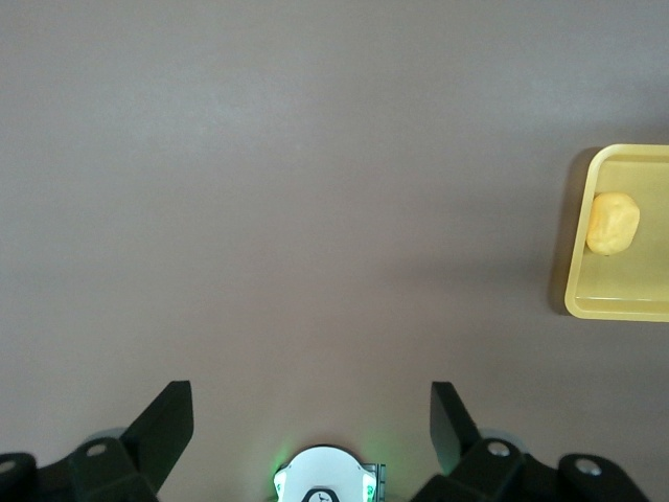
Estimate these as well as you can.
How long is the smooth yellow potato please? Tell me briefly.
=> Looks like 4 inches.
